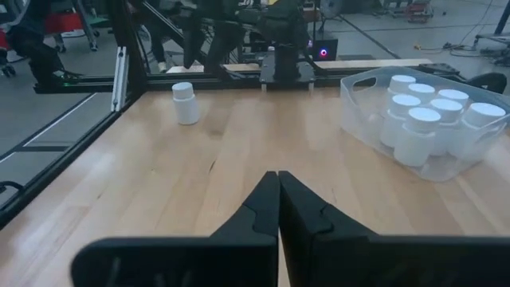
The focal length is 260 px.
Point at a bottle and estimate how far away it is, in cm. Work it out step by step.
Pixel: (417, 136)
Edge pixels: (407, 165), (426, 108)
Span in the image = √((426 - 407)² + (165 - 108)²) = 60 px
Real span ≈ 7.9 cm
Depth = focal length × real span / span in the image = 260 × 7.9 / 60 = 34.2 cm
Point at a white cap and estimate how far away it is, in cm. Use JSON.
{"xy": [482, 112], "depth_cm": 31.9}
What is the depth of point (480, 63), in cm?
302.7
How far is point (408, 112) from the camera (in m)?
0.35
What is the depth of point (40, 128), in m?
2.05
